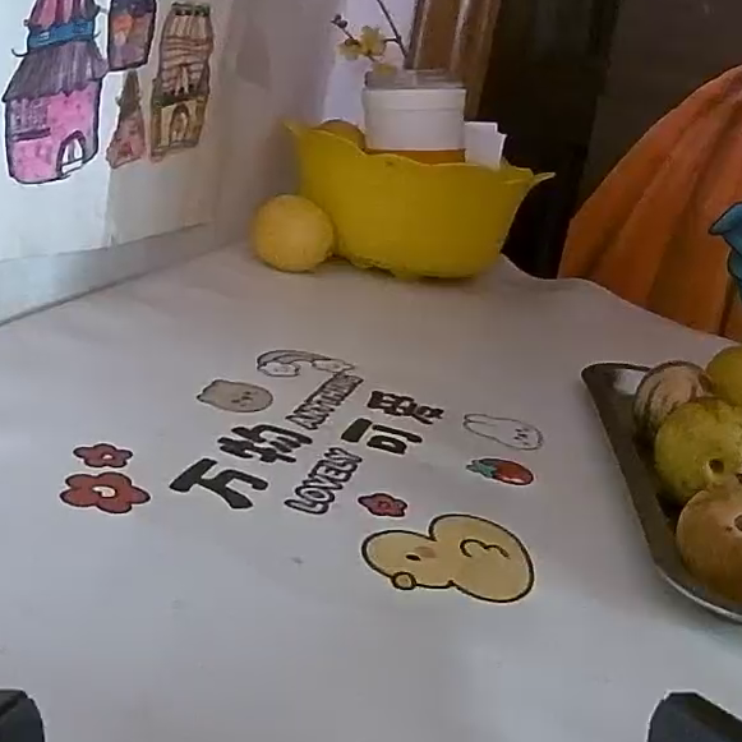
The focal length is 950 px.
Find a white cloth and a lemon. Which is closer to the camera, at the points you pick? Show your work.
White cloth: pixel (276, 734), depth ≈ 23.1 cm
Lemon: pixel (290, 233), depth ≈ 66.9 cm
Depths: 23.1 < 66.9
Closer to the camera: white cloth
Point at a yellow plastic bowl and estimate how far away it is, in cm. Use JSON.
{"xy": [404, 216], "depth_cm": 68.7}
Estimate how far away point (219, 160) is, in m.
0.647
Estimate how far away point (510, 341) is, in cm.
62.4
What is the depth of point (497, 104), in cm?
100.9
